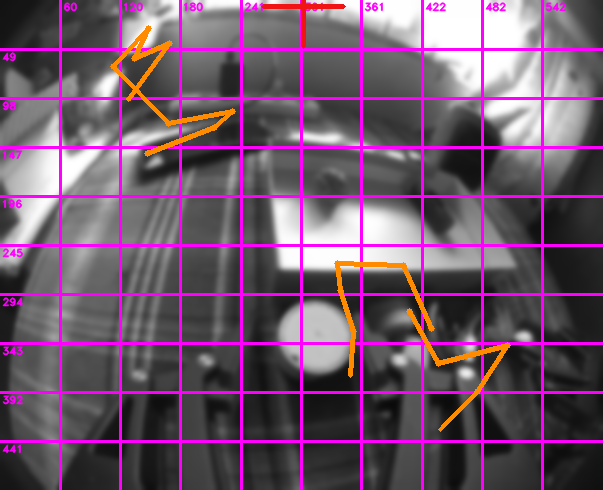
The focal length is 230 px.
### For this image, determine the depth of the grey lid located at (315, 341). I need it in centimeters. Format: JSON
{"result_cm": 9.5}

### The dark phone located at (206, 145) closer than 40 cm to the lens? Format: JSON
{"result": true}

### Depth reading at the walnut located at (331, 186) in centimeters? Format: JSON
{"result_cm": 18.1}

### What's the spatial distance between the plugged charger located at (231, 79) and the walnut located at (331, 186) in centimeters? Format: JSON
{"result_cm": 28.6}

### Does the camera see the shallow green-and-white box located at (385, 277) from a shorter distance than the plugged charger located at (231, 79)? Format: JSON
{"result": true}

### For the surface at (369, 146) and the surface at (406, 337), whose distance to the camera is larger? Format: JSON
{"result": "surface at (369, 146)"}

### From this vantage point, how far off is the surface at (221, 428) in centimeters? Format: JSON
{"result_cm": 8.7}

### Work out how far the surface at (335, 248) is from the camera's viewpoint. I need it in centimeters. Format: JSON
{"result_cm": 17.0}

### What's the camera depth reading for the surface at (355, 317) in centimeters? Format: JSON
{"result_cm": 10.7}

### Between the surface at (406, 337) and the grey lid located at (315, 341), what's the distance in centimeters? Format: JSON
{"result_cm": 5.7}

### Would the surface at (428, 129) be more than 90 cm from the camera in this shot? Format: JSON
{"result": false}

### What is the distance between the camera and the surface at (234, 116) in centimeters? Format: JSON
{"result_cm": 31.1}

